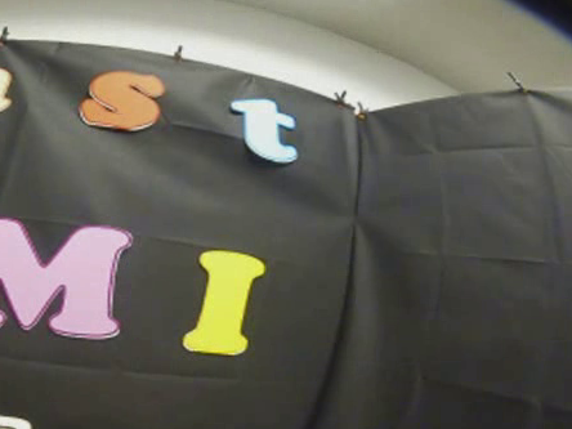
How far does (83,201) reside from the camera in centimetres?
77.4

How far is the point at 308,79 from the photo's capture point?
1248 millimetres

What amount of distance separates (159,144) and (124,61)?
1.106ft

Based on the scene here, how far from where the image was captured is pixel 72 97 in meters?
0.845

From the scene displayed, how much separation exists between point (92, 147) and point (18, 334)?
51.8cm

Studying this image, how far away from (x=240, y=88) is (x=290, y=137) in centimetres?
21.0

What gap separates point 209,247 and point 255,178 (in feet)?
0.828

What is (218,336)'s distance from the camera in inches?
33.02

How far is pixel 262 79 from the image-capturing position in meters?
1.138

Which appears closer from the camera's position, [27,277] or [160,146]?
[27,277]

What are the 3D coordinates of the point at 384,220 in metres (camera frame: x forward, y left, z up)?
(1.089, -0.291, 0.004)

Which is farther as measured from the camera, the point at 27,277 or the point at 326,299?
the point at 326,299

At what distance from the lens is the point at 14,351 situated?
604 millimetres

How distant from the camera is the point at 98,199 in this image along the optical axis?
79.1cm

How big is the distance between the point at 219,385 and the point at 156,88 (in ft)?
2.870

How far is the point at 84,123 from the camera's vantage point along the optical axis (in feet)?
2.738

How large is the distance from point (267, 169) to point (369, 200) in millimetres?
325

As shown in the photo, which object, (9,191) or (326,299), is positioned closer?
(9,191)

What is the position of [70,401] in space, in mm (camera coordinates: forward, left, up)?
(631, 441, -440)

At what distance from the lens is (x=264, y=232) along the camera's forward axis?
970 millimetres

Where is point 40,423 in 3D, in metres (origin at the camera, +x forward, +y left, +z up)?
(0.582, 0.500, -0.492)
